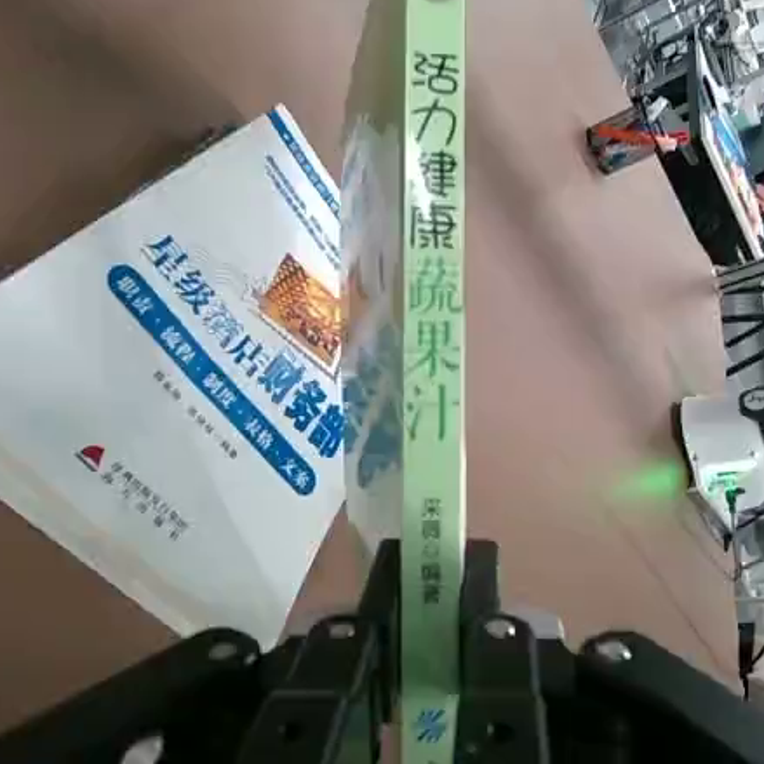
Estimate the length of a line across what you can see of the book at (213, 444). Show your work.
True span ≈ 17.5 cm
Endpoints: (77, 234), (301, 579)
Apparent span = √((301 − 77)² + (579 − 234)²) = 411 px
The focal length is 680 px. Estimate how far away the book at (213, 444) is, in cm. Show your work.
Distance = focal length × true span ÷ apparent span = 680 × 17.5 ÷ 411 = 29.0 cm
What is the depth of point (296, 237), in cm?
36.6
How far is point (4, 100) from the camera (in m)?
0.301
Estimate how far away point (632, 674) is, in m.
0.096
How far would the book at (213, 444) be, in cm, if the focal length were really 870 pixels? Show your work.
Distance = focal length × true span ÷ apparent span = 870 × 17.5 ÷ 411 = 37.0 cm
